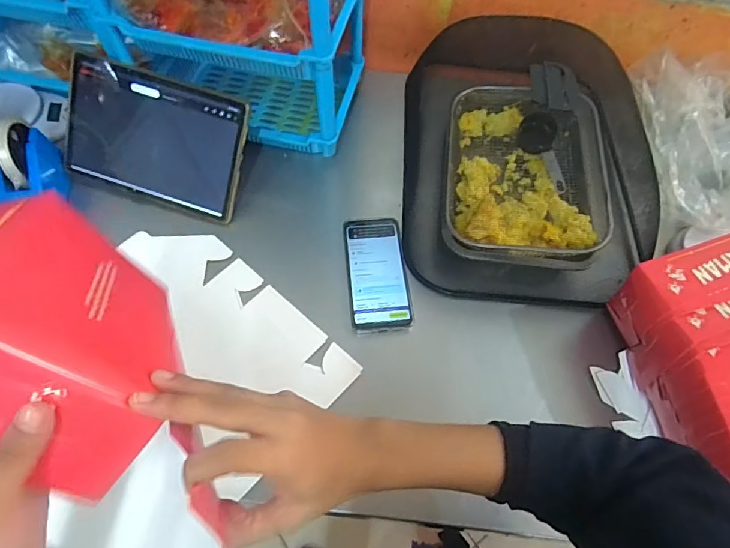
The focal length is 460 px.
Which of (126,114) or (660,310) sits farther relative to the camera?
(126,114)

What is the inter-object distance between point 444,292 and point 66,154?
1.936 ft

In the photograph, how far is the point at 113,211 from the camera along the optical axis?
2.147ft

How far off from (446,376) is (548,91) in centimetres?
37.6

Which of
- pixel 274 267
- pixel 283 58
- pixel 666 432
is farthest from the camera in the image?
pixel 274 267

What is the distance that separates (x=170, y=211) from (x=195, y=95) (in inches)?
6.42

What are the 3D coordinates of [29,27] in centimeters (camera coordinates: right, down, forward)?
(-56.4, -41.3, 79.5)

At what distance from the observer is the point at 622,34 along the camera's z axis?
765mm

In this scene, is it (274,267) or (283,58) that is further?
(274,267)

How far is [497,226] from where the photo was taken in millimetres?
616

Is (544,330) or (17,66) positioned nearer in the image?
(544,330)

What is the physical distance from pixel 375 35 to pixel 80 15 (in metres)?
0.451

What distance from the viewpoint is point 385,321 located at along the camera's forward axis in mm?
587

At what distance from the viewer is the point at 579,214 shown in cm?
61.2

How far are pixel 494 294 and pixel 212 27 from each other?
1.712 feet

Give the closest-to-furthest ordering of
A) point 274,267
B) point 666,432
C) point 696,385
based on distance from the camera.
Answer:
point 696,385, point 666,432, point 274,267

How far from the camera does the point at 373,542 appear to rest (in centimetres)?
121.1

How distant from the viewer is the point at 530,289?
0.621 m

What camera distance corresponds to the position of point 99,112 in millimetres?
665

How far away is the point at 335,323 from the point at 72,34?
2.364 feet

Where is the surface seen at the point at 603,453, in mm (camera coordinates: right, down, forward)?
(161, 121, 306)

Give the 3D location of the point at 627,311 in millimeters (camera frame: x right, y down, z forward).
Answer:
(310, 45, 538)

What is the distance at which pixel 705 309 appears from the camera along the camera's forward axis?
46.2 cm
